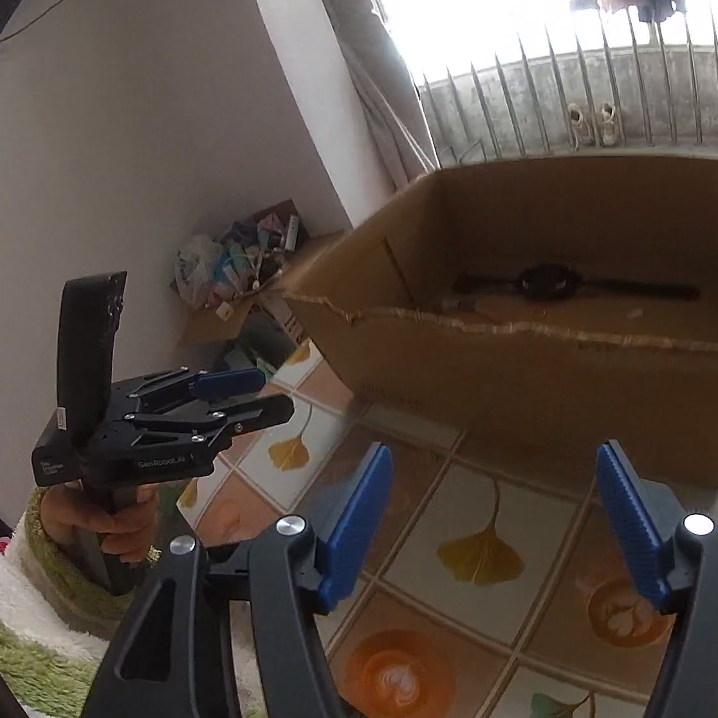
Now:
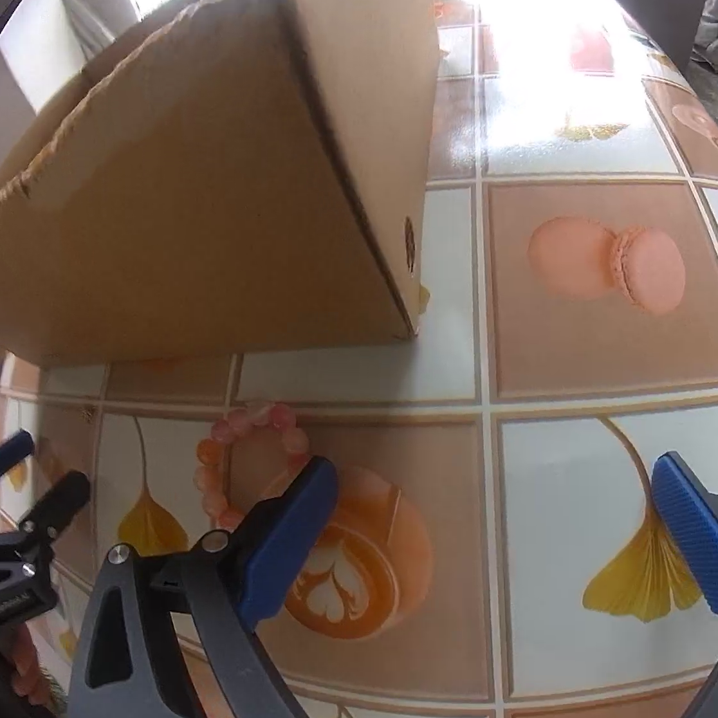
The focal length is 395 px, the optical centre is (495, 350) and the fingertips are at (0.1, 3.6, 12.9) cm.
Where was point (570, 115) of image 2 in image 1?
out of view
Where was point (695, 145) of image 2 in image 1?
out of view
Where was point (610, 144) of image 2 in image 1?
out of view
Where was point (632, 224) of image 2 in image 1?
out of view
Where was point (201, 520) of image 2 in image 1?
[543, 559]
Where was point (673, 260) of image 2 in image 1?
out of view
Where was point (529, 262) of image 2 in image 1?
out of view
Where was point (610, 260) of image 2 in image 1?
out of view
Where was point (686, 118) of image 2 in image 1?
out of view
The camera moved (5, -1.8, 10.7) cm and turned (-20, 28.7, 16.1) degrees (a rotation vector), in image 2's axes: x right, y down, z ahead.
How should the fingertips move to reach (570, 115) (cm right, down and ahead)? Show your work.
In image 1: out of view, so can't triangulate
Estimated depth ≈ 17.2 cm
Right of the camera ≈ 3.8 cm
Down from the camera ≈ -11.9 cm
From the fingertips = (right, down, depth) - fingertips = (3.8, -11.9, 17.2) - (0.1, 3.6, 12.9) = (3.7, -15.5, 4.3) cm
Between the fingers? no
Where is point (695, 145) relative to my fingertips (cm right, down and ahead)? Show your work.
In image 1: out of view, so can't triangulate
Estimated depth ≈ 16.3 cm
Right of the camera ≈ 10.2 cm
Down from the camera ≈ -10.4 cm
From the fingertips = (right, down, depth) - fingertips = (10.2, -10.4, 16.3) - (0.1, 3.6, 12.9) = (10.1, -14.0, 3.4) cm
Between the fingers? no
